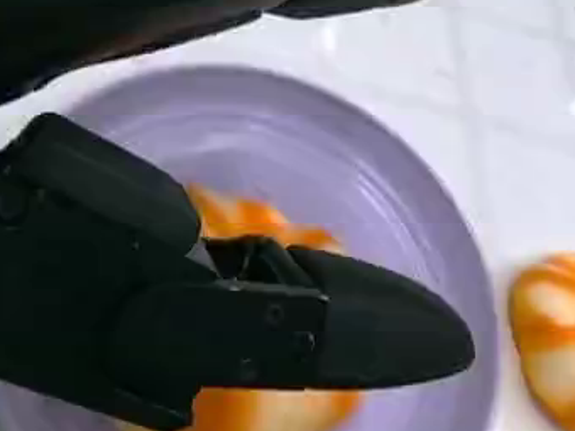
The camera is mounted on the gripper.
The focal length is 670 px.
The distance between the camera and the plate near 406,222 comes out to 0.301 meters.
The distance separating the plate near 406,222 and point 90,97 is roughly 0.145 meters.
From the lens, point 450,244 is about 0.294 meters away.
Point 296,193 lies at a distance from point 355,208 of about 0.028 meters.
